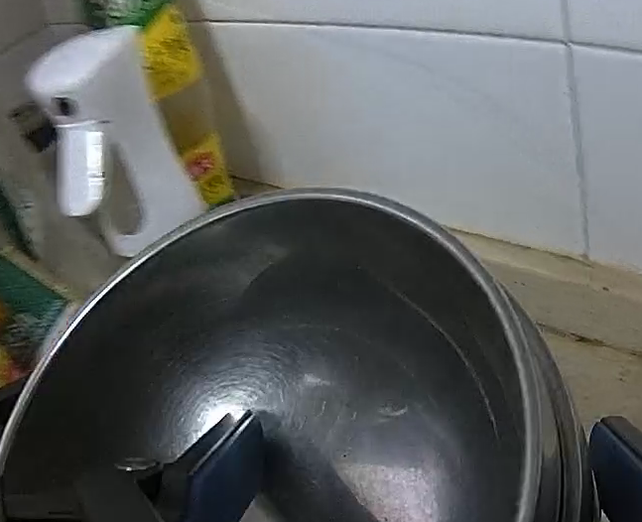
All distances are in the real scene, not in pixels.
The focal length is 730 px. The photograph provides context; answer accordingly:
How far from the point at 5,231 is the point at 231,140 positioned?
17.6cm

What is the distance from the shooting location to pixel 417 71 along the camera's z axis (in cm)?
36.8

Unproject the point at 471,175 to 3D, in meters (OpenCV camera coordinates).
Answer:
(0.081, -0.046, 0.390)

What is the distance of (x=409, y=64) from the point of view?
1.202ft

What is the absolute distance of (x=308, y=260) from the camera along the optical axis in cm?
16.3

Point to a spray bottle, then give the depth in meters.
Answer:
[99, 145], 0.312 meters

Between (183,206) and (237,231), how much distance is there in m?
0.204

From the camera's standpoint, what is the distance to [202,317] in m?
0.173

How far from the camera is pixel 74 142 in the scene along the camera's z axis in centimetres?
31.3

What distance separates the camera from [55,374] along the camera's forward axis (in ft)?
0.554

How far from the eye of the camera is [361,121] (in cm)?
41.6

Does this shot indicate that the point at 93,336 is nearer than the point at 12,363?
Yes

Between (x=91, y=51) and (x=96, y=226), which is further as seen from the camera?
(x=96, y=226)

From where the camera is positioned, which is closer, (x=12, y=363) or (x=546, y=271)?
(x=12, y=363)

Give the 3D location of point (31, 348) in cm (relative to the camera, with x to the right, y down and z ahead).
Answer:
(-14.9, 4.4, 35.6)

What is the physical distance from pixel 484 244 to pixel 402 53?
11.9cm

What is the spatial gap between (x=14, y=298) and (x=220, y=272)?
23.5cm

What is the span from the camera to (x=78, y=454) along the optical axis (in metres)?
0.168
